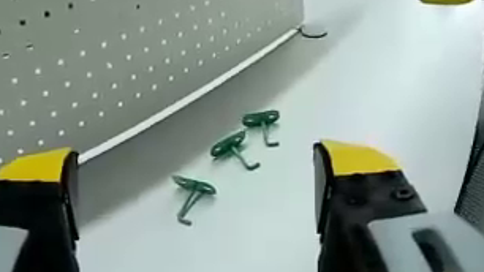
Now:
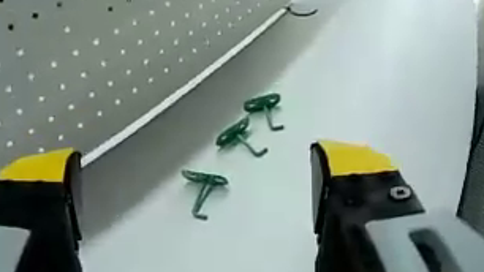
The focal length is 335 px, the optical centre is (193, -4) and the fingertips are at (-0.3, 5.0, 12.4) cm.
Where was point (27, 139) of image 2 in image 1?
[28, 131]
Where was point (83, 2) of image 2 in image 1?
[93, 5]
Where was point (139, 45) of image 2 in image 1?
[146, 52]
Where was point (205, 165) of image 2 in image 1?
[198, 174]
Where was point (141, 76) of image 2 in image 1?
[145, 82]
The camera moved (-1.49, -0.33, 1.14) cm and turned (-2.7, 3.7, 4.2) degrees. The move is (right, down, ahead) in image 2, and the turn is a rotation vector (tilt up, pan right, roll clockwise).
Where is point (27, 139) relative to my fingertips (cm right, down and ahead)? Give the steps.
Match in image 1: (28, 131)
Lens distortion: too large to triangulate
Depth by eye ≈ 27.8 cm
Right of the camera ≈ -16.3 cm
Down from the camera ≈ 14.1 cm
From the fingertips = (right, down, depth) − fingertips = (-16.3, 14.1, 27.8) − (-0.3, 5.0, 12.4) = (-16.0, 9.1, 15.4) cm
Between the fingers? no
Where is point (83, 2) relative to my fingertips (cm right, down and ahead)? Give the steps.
Match in image 1: (93, 5)
Lens distortion: too large to triangulate
Depth by eye ≈ 31.3 cm
Right of the camera ≈ -10.7 cm
Down from the camera ≈ 0.6 cm
From the fingertips = (right, down, depth) − fingertips = (-10.7, 0.6, 31.3) − (-0.3, 5.0, 12.4) = (-10.4, -4.4, 18.9) cm
Between the fingers? no
